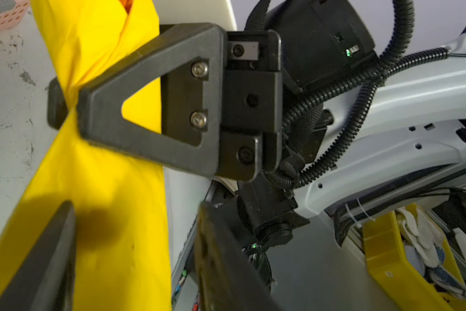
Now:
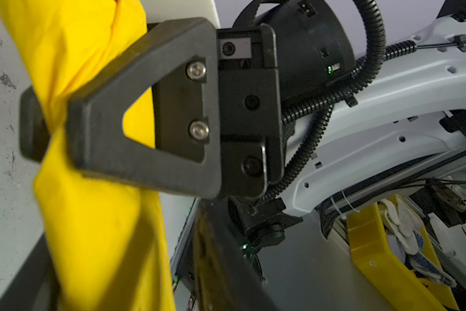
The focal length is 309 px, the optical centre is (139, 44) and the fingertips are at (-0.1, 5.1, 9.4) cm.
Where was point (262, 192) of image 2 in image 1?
[252, 177]
